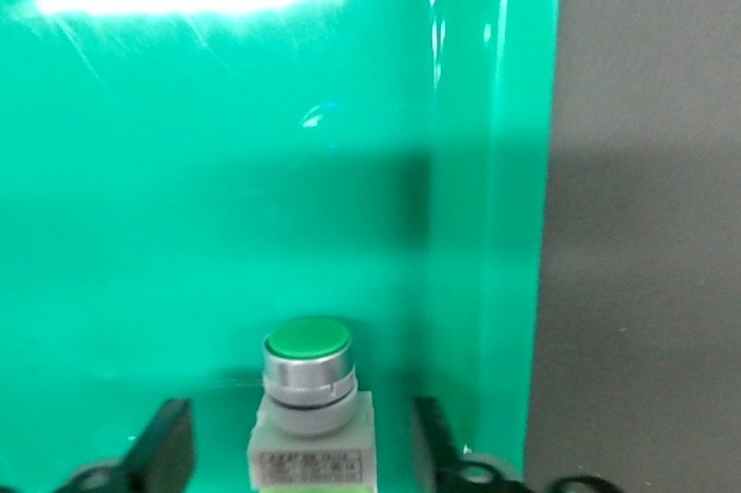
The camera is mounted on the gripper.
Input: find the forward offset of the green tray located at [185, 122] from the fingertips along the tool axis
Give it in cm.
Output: 0.6 centimetres
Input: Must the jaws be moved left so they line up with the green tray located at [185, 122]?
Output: Yes
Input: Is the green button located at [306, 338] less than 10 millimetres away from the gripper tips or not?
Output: No
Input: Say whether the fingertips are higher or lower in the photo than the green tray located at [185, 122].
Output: Lower
